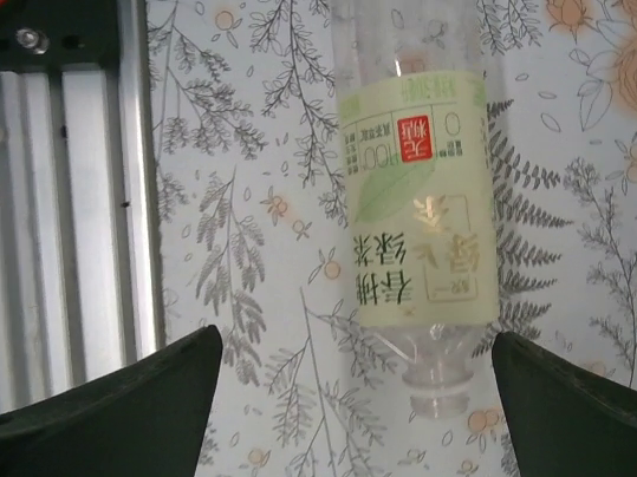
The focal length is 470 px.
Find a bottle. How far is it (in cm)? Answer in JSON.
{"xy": [408, 56], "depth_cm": 18.1}
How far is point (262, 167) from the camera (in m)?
0.236
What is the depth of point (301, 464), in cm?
24.5
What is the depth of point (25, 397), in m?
0.246
